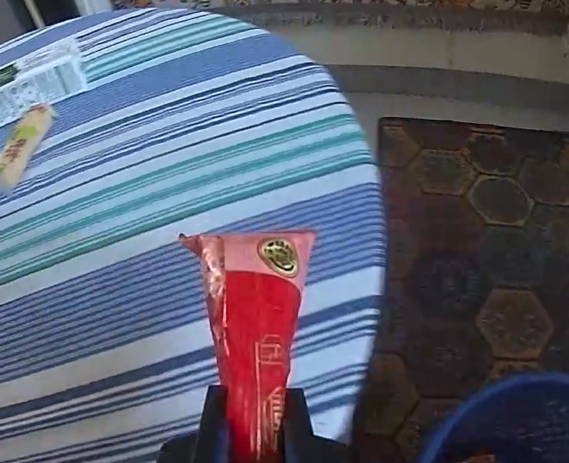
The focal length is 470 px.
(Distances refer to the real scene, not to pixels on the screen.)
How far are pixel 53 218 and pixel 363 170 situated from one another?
0.192 m

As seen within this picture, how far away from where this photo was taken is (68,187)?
28.4 cm

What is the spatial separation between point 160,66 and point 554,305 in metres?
0.658

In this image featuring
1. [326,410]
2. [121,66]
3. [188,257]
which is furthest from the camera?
[121,66]

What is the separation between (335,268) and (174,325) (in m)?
0.081

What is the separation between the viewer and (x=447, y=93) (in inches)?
36.57

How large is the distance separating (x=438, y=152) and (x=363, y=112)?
0.188 m

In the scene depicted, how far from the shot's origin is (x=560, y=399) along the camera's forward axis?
14.89 inches

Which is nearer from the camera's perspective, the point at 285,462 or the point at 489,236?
the point at 285,462

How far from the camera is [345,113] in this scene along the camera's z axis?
298mm

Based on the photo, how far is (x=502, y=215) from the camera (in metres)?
0.773

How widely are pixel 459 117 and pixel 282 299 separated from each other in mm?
929

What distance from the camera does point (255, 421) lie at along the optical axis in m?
0.103

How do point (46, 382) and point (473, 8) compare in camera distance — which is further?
point (473, 8)

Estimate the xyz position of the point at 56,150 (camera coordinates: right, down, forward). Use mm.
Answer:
(-165, -62, 311)

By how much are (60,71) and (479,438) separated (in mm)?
564

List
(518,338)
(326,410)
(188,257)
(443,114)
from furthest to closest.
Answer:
(443,114) → (518,338) → (188,257) → (326,410)

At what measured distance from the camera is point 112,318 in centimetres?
21.9

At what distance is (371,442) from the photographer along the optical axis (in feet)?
1.905

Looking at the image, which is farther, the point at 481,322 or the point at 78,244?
the point at 481,322

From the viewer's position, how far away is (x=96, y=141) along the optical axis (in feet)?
1.018

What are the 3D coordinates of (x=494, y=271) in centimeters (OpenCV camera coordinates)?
(34.3, 5.9, 70.8)

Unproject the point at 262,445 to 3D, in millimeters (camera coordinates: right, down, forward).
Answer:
(-5, 50, 101)
